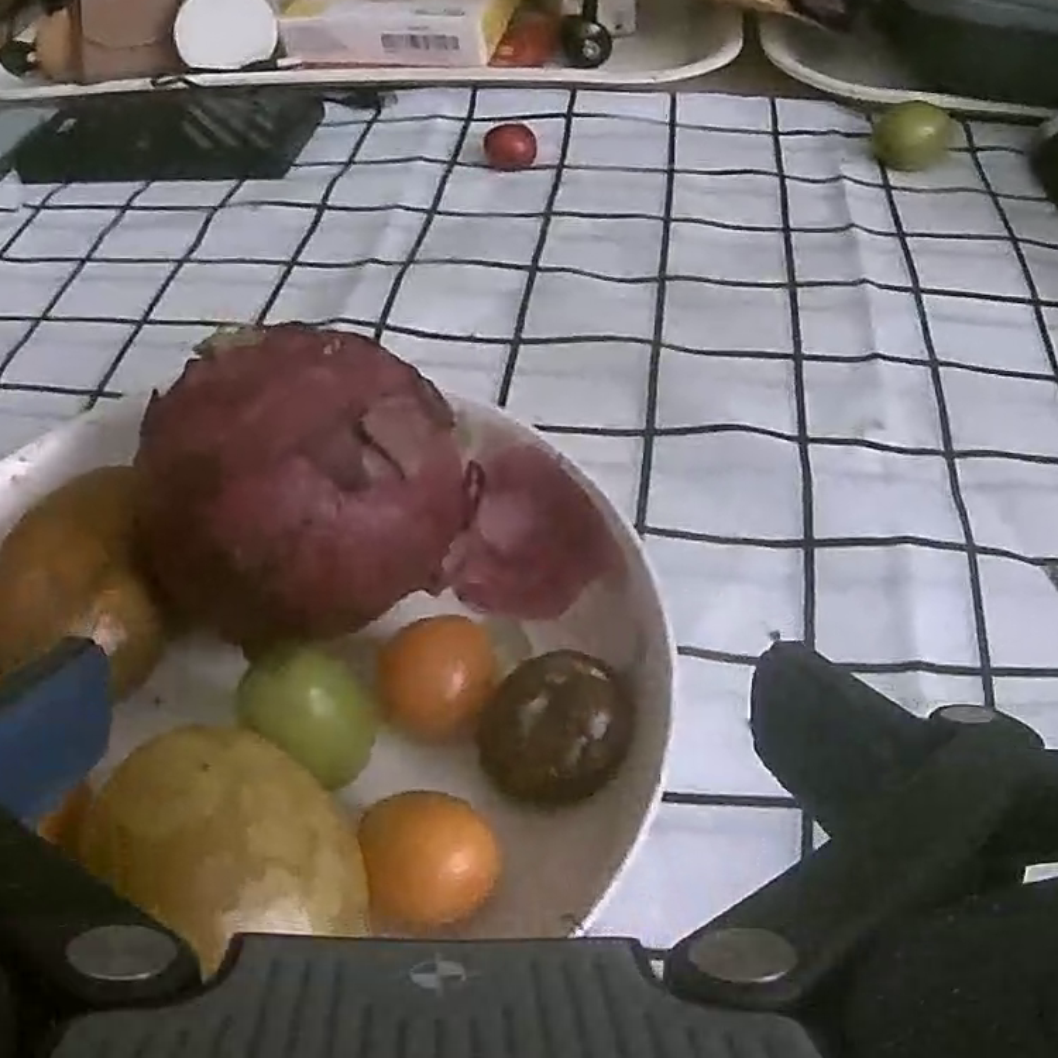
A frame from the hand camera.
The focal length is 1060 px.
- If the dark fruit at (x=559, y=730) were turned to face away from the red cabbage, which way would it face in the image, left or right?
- right
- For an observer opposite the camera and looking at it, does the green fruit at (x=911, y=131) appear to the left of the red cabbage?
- yes
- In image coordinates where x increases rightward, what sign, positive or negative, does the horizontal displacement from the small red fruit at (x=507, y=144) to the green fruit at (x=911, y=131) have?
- positive
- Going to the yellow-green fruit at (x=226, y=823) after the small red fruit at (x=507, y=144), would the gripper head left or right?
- left
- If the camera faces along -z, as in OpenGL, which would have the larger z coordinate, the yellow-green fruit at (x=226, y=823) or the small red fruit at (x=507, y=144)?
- the yellow-green fruit
